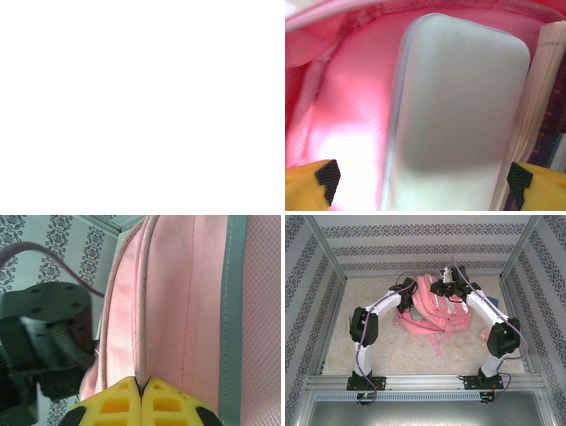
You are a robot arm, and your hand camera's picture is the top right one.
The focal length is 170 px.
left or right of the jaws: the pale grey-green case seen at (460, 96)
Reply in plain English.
right
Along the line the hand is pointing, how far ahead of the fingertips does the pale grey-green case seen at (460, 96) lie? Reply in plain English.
Approx. 0.5 inches.
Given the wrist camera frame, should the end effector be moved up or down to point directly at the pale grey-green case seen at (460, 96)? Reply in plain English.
Up, as the camera sees it.
